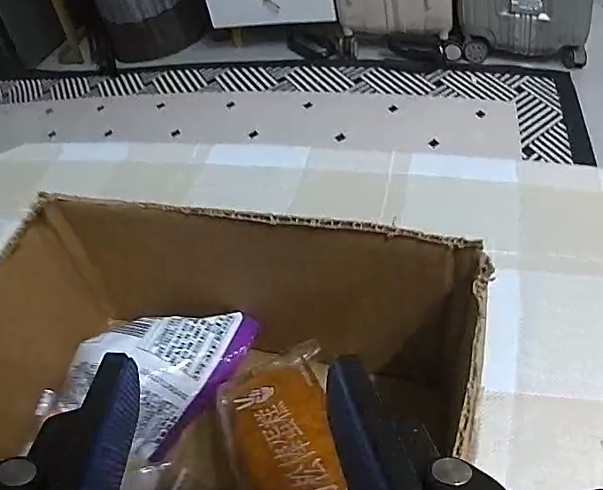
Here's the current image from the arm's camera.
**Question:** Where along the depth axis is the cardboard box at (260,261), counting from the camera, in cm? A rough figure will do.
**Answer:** 22 centimeters

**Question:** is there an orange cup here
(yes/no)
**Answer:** no

